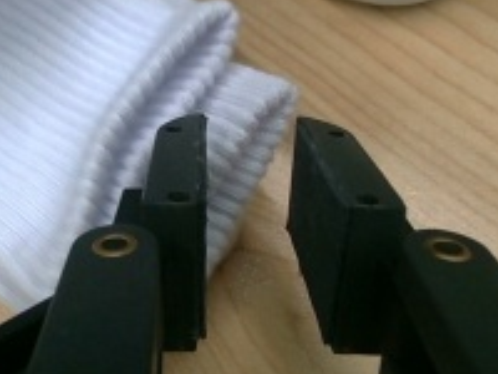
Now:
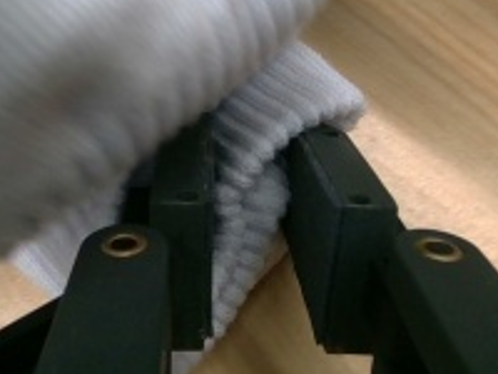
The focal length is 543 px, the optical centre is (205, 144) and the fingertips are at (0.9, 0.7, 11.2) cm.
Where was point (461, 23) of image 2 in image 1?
[284, 22]
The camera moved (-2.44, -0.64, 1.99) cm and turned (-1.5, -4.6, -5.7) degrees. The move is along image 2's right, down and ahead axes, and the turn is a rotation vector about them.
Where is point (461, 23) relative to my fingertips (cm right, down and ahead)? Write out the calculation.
Match in image 1: (284, 22)
Lens distortion: small
Without the rotation = (284, 22) rotated by (1.5, 4.6, 5.7) degrees = (343, 16)
Parallax in x = 343 - 461 = -118 px
Pixels from centre = 343 - 205 = 138 px
Depth = (focal length * move right - pixels from centre * move ahead) / parallax = (543 * (-2.44) - 138 * 1.99) / (-118) = (-1324.92 - 274.62) / (-118) = -1599.54 / (-118) = 13.6 cm
Right of the camera = (x - centre x) * depth / focal length = (461 - 205) * 13.6 / 543 = 6.4 cm
Down from the camera = (y - centre y) * depth / focal length = (23 - 144) * 13.6 / 543 = -3.0 cm
From the fingertips = (right, down, depth) - fingertips = (6.4, -3.0, 13.6) - (0.9, 0.7, 11.2) = (5.5, -3.7, 2.4) cm
Between the fingers? no
